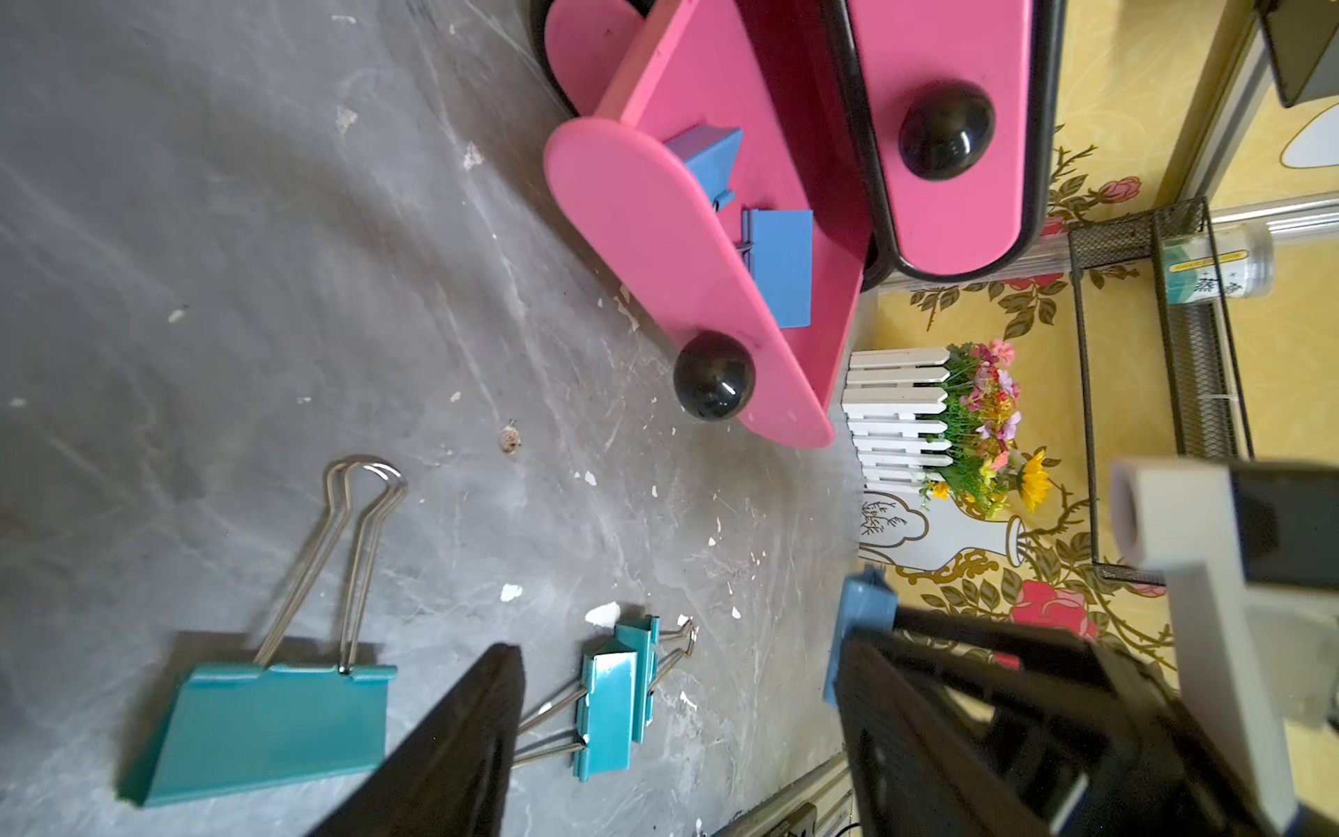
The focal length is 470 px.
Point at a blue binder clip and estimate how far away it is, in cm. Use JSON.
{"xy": [262, 725], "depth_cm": 11.7}
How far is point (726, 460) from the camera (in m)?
0.351
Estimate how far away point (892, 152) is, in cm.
19.5
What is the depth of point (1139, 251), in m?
0.673
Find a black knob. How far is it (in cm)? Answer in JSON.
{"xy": [946, 134], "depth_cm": 16.4}
